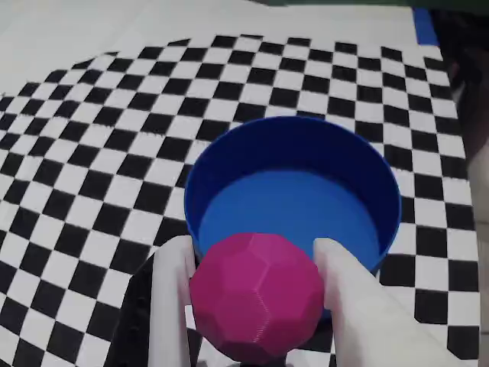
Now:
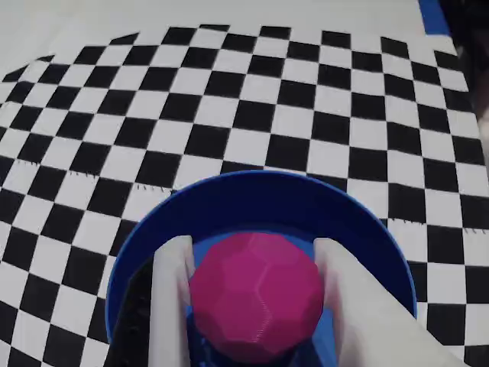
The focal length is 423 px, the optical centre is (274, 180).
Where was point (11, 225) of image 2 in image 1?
[88, 170]
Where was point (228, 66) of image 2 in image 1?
[263, 65]
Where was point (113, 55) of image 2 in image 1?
[170, 54]
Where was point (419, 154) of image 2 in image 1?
[408, 126]
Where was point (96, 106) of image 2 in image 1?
[160, 89]
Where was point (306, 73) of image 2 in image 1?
[322, 70]
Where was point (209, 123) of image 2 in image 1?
[250, 102]
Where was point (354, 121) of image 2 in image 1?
[359, 104]
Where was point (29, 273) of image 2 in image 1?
[104, 202]
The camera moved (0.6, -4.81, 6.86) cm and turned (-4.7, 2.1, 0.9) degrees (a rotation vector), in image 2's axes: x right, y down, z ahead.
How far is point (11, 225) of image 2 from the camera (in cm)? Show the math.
Match in image 1: (88, 170)
Lens distortion: too large to triangulate
Depth by eye ≈ 17.3 cm
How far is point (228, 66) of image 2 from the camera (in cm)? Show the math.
Match in image 1: (263, 65)
Lens distortion: small
Corrected for the turn = (263, 65) rotated by (4.7, -2.1, -0.9) degrees = (245, 27)
Parallax in y = 27 − 66 = -39 px
Pixels from centre = 27 − 180 = -153 px
Depth = (focal length × move down − pixels from centre × move ahead) / parallax = (423 × (-4.81) − (-153) × 6.86) / (-39) = (-2034.63 − (-1049.58)) / (-39) = -985.05 / (-39) = 25.3 cm
